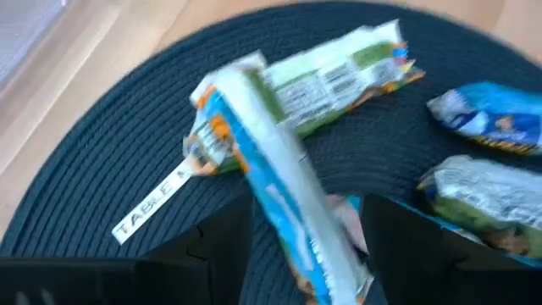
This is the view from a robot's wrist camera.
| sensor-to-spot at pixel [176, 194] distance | 14.9 cm |
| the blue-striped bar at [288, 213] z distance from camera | 11.9 cm |
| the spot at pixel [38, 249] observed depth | 14.0 cm |
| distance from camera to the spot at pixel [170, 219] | 14.6 cm |
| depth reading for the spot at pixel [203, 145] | 13.4 cm |
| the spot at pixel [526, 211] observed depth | 13.2 cm |
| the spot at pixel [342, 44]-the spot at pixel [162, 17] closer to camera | the spot at pixel [342, 44] |
